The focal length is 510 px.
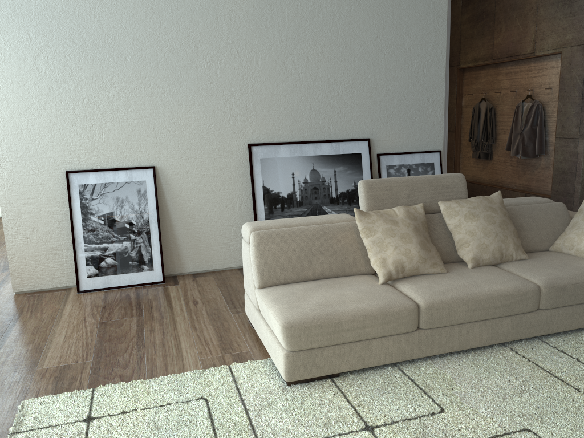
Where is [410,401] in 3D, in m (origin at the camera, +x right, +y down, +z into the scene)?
(0.57, 0.87, 2.42)

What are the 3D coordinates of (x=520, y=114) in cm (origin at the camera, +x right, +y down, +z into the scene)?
(292, -134, 645)

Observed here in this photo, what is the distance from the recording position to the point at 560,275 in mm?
3052

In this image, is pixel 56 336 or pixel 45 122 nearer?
pixel 56 336

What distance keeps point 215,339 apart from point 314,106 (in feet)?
7.80

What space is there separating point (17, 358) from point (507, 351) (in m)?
2.87

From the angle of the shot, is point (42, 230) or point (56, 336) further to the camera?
point (42, 230)

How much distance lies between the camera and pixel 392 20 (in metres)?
4.68

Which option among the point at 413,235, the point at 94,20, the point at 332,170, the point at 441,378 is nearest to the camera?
the point at 441,378

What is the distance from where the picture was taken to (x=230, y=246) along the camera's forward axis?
462cm

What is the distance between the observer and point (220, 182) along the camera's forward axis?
449 cm

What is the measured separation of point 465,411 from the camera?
2.32m

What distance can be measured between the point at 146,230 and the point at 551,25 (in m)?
5.11

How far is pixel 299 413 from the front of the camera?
7.69 ft

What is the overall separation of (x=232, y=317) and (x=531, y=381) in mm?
1898

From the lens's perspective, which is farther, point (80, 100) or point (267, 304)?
point (80, 100)

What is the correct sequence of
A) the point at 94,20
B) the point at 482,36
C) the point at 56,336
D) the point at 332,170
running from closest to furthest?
the point at 56,336
the point at 94,20
the point at 332,170
the point at 482,36

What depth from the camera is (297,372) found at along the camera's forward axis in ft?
8.41

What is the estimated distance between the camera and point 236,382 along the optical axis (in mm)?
2624

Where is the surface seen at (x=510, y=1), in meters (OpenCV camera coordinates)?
(2.79, -2.78, 6.47)

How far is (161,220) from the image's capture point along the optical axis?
14.4 ft

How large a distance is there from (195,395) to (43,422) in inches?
27.4

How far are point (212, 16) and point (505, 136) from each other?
4.52 meters
